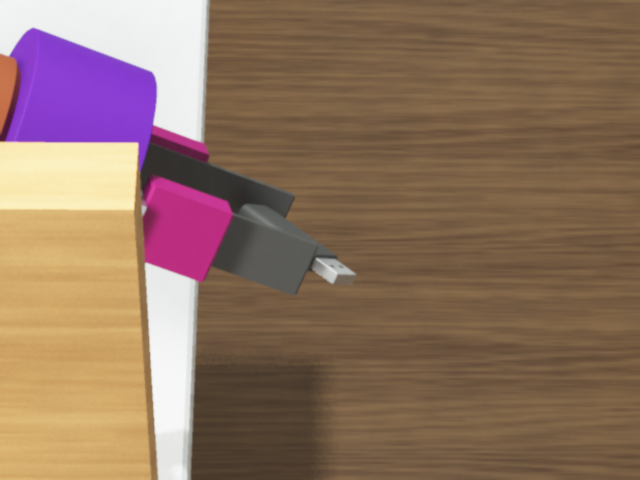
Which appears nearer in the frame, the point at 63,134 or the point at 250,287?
the point at 63,134

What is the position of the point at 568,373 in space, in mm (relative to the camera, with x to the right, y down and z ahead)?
(198, 106, 2149)

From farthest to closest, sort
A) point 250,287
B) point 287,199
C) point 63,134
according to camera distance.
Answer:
1. point 250,287
2. point 287,199
3. point 63,134

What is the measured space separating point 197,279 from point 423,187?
4.362 feet

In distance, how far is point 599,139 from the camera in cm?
233.2

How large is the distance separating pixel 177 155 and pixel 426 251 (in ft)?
4.036

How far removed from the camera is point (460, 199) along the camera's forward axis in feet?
7.486

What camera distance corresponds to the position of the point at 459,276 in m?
2.221

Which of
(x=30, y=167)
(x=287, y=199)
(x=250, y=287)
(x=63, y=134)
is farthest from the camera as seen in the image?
(x=250, y=287)

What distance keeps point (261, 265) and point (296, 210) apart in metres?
1.289

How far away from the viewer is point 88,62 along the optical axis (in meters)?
0.963

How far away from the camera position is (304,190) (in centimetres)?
228.8

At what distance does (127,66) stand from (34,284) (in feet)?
1.296

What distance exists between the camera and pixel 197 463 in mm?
2084

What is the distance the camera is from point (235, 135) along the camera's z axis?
2.333 meters

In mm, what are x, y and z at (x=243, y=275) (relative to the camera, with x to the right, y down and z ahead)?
(-28, 13, 984)

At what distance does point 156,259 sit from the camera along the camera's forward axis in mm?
964

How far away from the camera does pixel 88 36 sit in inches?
48.37

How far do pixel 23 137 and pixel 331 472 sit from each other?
1166mm

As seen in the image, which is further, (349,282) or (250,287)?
(250,287)

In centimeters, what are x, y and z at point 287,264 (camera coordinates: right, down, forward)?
(-1.2, 0.9, 98.5)

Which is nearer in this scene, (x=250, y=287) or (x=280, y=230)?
(x=280, y=230)

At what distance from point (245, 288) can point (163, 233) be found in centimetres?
125.0
